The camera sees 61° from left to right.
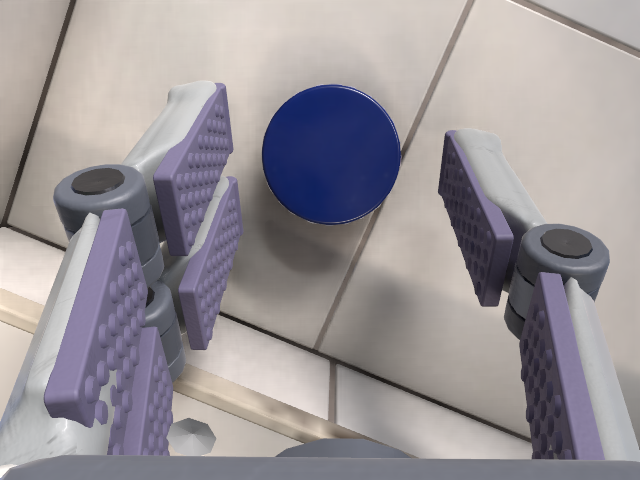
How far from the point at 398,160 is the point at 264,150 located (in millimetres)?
37

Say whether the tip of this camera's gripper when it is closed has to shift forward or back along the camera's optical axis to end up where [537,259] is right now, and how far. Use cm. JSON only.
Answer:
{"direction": "back", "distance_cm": 3.8}

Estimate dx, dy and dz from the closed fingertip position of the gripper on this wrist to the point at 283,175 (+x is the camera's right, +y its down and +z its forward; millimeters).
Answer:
(-14, -7, 19)

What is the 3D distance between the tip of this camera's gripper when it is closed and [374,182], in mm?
22

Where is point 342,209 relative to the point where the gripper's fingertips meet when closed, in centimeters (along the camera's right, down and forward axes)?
(0.2, 0.2, 2.1)

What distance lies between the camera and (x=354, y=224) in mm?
173

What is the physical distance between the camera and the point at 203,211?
0.114m

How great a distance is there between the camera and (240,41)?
16.4 cm

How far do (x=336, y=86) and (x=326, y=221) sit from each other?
0.037 metres

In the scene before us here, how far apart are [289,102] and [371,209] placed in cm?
3.7

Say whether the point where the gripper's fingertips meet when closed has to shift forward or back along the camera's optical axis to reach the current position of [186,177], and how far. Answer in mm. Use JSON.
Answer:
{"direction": "back", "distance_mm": 29}

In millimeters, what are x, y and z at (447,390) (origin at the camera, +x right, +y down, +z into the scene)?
(42, 50, 182)

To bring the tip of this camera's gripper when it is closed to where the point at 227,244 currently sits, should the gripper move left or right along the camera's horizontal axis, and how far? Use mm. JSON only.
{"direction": "left", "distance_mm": 28}

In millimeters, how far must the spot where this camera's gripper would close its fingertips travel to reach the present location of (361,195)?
21

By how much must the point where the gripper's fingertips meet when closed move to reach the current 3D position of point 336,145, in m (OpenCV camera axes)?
(0.000, -0.015, 0.017)

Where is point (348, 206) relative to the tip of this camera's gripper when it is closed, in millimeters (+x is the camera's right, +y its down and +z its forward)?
(4, 2, 20)

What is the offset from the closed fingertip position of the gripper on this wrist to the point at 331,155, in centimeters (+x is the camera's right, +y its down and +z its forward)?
(-0.1, -1.2, 1.8)

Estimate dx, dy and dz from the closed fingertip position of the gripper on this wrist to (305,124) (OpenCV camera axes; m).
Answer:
(-0.008, -0.021, 0.017)

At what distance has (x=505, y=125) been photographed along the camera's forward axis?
0.166 meters

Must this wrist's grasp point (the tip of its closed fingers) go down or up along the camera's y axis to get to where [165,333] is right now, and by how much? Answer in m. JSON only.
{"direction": "down", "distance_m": 0.029}
